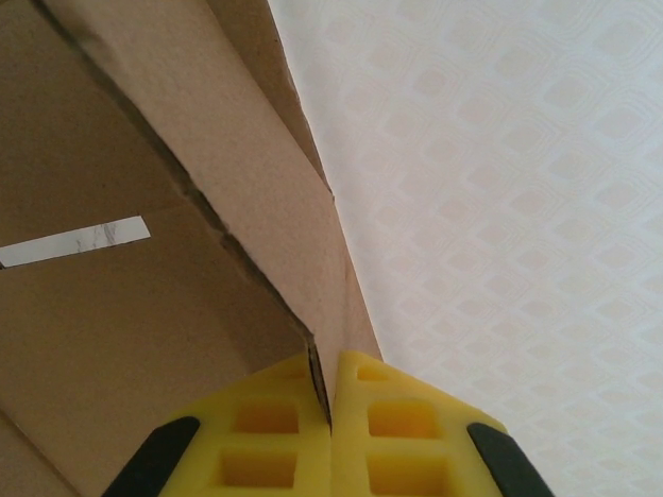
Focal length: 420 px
does the point at x=378, y=312 exceed 350 millimetres in distance from the camera
Write 1 for yes and 0 for no.
1
Who is nearer to the camera, the point at x=516, y=339 or the point at x=631, y=313?
point at x=631, y=313
Tell me the distance from the viewpoint to the point at x=587, y=377. (in mm) Leave out the unit.
473
Do you think the point at x=507, y=35 or the point at x=593, y=457 is closer to the camera?
point at x=507, y=35
For this image, determine the depth of the point at x=623, y=93. (in mm) Leave out the unit.
321
